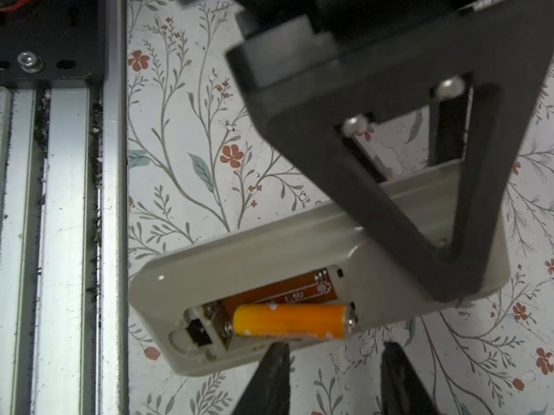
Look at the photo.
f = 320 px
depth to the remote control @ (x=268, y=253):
10.8 centimeters.
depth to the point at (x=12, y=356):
20.5 centimeters.
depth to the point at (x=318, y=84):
6.1 centimeters.
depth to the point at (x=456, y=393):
21.2 centimeters.
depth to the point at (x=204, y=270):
11.5 centimeters.
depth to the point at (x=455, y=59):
5.5 centimeters.
